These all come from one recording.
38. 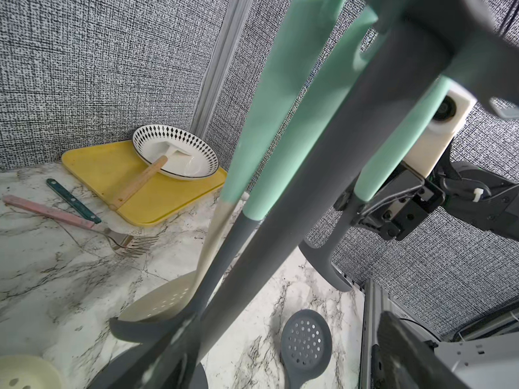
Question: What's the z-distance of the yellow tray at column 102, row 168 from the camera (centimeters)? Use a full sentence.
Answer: The depth of the yellow tray at column 102, row 168 is 46.9 cm.

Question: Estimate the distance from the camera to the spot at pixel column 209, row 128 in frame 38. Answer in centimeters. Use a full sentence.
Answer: The spot at pixel column 209, row 128 in frame 38 appears at a camera distance of 72.9 cm.

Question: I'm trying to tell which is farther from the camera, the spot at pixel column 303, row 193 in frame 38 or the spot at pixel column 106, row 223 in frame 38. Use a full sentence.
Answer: When the spot at pixel column 303, row 193 in frame 38 and the spot at pixel column 106, row 223 in frame 38 are compared by camera distance, the farther is the spot at pixel column 106, row 223 in frame 38.

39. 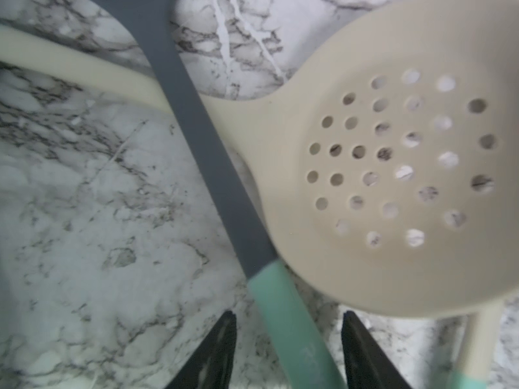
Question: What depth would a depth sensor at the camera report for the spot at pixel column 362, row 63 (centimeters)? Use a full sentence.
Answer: The spot at pixel column 362, row 63 lies at roughly 8.4 cm from the camera.

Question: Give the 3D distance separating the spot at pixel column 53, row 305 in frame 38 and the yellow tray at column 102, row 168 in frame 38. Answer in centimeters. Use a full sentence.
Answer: As the crow flies, the spot at pixel column 53, row 305 in frame 38 to the yellow tray at column 102, row 168 in frame 38 is 25.0 cm.

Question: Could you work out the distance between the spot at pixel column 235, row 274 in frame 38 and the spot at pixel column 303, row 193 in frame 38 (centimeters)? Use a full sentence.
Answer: A straight line from the spot at pixel column 235, row 274 in frame 38 to the spot at pixel column 303, row 193 in frame 38 would be 6.1 cm long.

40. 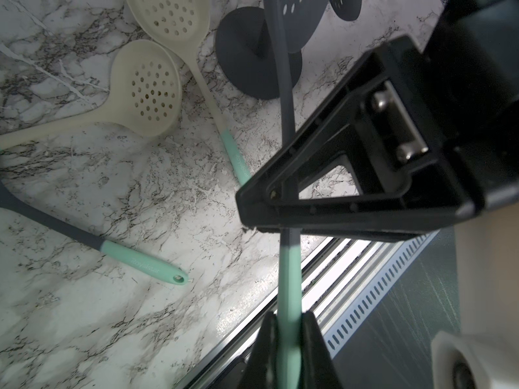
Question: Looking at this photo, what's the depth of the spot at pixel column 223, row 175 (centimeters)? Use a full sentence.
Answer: The camera is separated from the spot at pixel column 223, row 175 by 32.7 cm.

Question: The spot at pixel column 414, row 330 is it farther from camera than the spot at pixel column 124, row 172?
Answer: yes

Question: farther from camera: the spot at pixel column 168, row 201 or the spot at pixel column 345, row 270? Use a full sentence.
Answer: In terms of distance to the camera, between the spot at pixel column 168, row 201 and the spot at pixel column 345, row 270 the larger belongs to the spot at pixel column 345, row 270.

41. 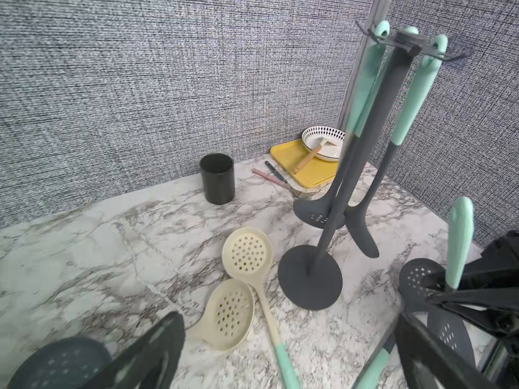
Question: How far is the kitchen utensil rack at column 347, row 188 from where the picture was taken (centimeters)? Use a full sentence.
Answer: The kitchen utensil rack at column 347, row 188 sits 28.8 cm from the camera.

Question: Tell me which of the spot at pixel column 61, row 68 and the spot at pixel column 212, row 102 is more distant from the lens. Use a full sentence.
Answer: Of the spot at pixel column 61, row 68 and the spot at pixel column 212, row 102, the more remote from the camera is the spot at pixel column 212, row 102.

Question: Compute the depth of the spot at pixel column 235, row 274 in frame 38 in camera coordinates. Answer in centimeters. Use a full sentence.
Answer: The distance from the camera to the spot at pixel column 235, row 274 in frame 38 is 11.9 cm.

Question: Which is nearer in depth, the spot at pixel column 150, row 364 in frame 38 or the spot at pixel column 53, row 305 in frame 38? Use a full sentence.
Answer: When the spot at pixel column 150, row 364 in frame 38 and the spot at pixel column 53, row 305 in frame 38 are compared by distance to the camera, the closer is the spot at pixel column 150, row 364 in frame 38.

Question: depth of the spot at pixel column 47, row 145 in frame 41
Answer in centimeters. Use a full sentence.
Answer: The distance from the camera to the spot at pixel column 47, row 145 in frame 41 is 50.3 cm.

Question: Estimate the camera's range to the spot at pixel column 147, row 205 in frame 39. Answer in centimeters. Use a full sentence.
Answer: The depth of the spot at pixel column 147, row 205 in frame 39 is 10.4 cm.

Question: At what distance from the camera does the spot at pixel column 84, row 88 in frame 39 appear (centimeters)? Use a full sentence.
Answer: Judging by eye, the spot at pixel column 84, row 88 in frame 39 is 10.8 cm from the camera.

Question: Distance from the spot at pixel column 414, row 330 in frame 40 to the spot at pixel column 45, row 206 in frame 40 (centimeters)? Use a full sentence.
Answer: A straight line from the spot at pixel column 45, row 206 in frame 40 to the spot at pixel column 414, row 330 in frame 40 would be 60.0 cm long.

